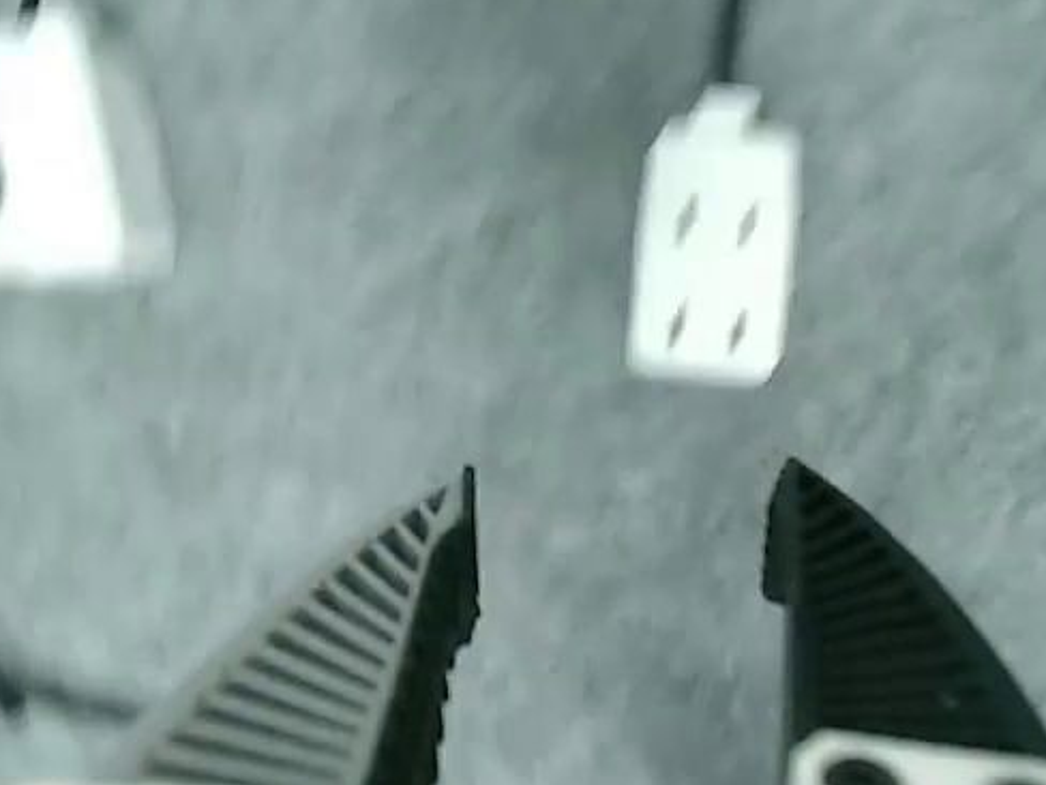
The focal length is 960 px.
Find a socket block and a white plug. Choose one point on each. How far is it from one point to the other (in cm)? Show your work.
Socket block: at (714, 245), depth ≈ 19.0 cm
White plug: at (58, 168), depth ≈ 19.2 cm
Offset across the image ≈ 13.1 cm
Depth offset = 19.2 - 19.0 = 0.2 cm
Distance = √(offset across the image² + depth offset²) = √(13.1² + 0.2²) = 13.1 cm
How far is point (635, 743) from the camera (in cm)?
22.4
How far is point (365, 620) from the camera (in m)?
0.096
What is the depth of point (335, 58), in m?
0.213
